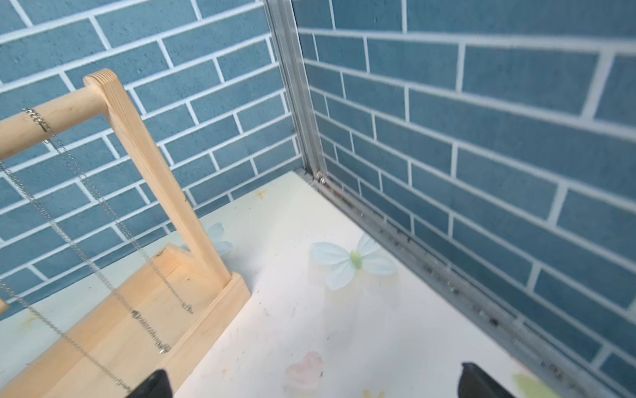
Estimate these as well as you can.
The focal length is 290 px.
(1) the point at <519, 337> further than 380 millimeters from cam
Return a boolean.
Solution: False
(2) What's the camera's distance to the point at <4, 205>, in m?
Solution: 0.397 meters
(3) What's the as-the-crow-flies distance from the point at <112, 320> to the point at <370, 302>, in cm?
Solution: 33.1 centimeters
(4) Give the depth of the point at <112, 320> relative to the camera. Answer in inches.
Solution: 14.1 inches
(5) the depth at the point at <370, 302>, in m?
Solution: 0.323 meters
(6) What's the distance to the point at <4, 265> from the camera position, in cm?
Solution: 42.1 centimeters
